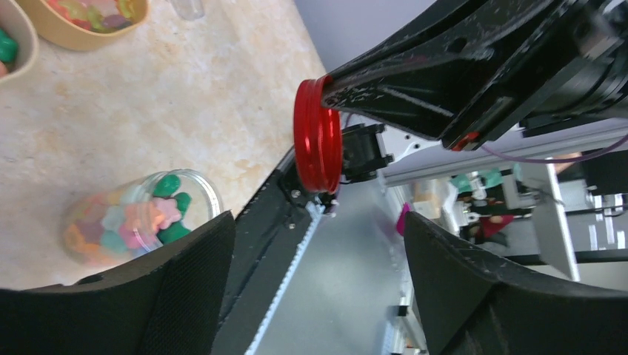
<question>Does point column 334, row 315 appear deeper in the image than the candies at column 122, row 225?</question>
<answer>Yep</answer>
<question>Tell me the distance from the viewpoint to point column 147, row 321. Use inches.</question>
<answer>2.8 in</answer>
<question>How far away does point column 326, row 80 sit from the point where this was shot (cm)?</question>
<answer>18.3 cm</answer>
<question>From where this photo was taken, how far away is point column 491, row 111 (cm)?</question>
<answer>16.5 cm</answer>
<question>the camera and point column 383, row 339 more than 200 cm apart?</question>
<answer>Nope</answer>
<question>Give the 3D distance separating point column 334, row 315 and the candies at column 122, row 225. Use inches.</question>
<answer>17.1 in</answer>
